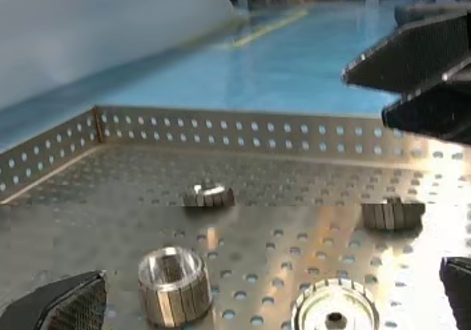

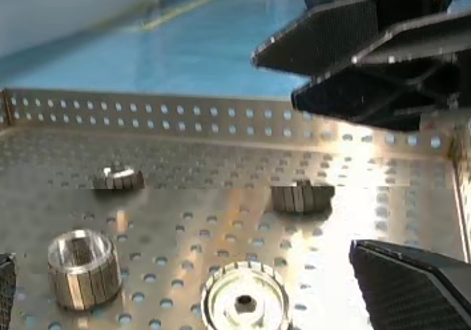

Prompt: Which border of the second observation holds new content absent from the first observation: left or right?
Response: Right.

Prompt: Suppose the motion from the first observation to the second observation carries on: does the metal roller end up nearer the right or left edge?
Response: Left.

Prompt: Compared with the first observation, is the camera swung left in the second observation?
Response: No.

